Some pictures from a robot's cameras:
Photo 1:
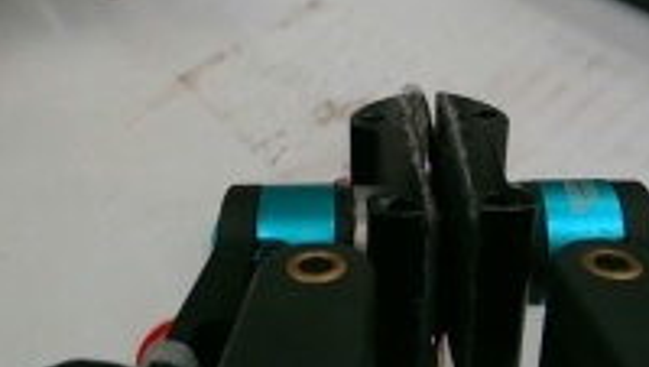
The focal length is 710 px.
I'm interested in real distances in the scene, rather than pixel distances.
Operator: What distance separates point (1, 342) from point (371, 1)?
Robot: 7.9 inches
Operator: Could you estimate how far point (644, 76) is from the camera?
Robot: 9.9 inches
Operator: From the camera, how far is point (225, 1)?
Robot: 13.5 inches
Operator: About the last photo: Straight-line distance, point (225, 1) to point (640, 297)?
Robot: 11.9 inches
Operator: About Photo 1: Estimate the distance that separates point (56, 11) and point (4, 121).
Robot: 3.3 inches
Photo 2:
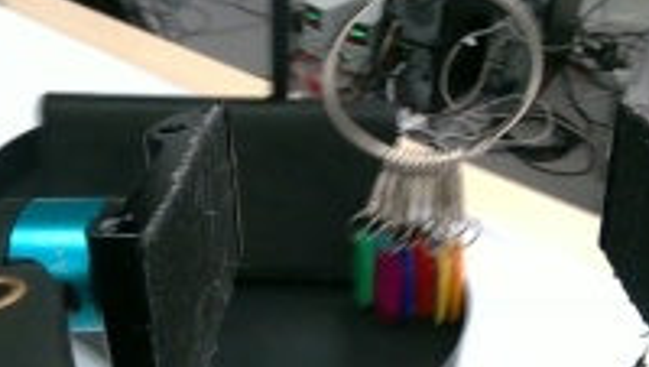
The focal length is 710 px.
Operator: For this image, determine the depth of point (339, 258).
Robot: 14.8 inches
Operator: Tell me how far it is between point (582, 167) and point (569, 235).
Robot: 49.2 inches
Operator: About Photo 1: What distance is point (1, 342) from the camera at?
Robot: 9.2 inches
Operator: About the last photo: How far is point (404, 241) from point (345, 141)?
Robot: 2.4 inches
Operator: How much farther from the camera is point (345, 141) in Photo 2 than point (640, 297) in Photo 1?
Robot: 11.6 inches
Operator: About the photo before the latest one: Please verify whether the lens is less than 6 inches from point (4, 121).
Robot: No
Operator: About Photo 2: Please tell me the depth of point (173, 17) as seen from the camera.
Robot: 83.4 inches
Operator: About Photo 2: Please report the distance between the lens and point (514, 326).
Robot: 14.5 inches
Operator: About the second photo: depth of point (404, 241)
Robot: 13.4 inches
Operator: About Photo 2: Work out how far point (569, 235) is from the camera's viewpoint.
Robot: 17.6 inches
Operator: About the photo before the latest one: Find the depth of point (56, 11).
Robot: 14.7 inches
